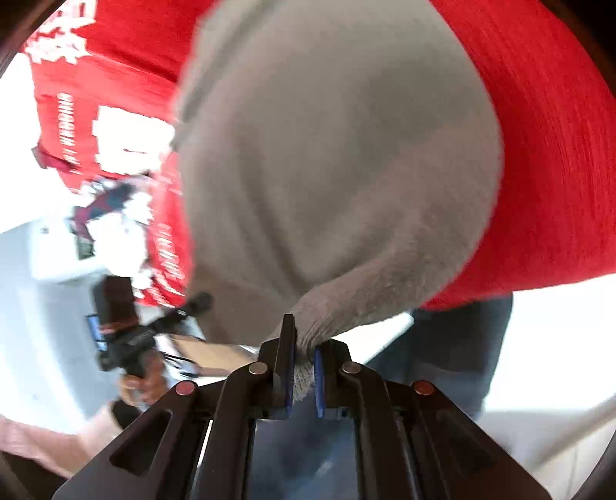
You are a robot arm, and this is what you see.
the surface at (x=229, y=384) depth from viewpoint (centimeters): 6.4
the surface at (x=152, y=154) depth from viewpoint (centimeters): 64.3
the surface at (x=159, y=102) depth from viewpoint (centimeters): 41.7
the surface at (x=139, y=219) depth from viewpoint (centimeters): 78.4
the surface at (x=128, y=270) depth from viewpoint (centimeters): 84.8
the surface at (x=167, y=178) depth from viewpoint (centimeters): 57.0
